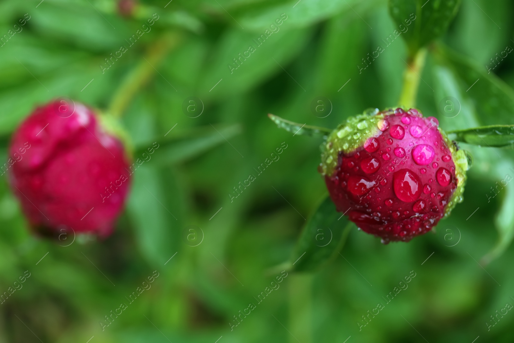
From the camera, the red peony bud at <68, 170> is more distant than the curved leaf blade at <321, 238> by 0.027 metres.
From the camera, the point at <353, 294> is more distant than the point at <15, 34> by 0.047 metres.
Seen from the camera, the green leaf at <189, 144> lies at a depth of 0.202 metres.
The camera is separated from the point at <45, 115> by 0.188 metres.
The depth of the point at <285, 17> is 0.190 metres.
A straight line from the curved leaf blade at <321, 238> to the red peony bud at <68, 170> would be 0.068 metres long.
